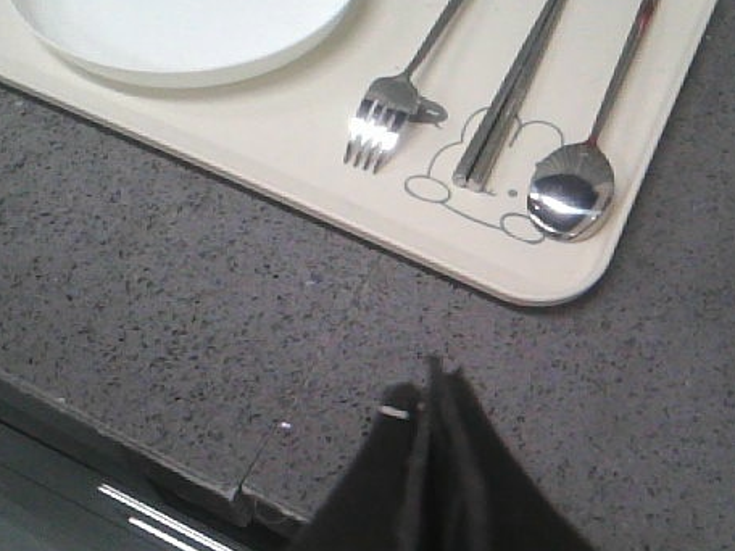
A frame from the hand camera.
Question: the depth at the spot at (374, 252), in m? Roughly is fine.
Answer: Approximately 0.34 meters.

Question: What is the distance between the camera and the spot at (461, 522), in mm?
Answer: Approximately 79 millimeters.

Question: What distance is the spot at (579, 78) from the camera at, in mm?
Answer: Approximately 394 millimeters.

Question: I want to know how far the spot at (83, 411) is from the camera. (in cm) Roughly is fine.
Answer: Approximately 30 centimeters.

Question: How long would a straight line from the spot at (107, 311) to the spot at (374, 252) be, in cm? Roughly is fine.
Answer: Approximately 11 centimeters.

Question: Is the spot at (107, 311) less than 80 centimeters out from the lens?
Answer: Yes.

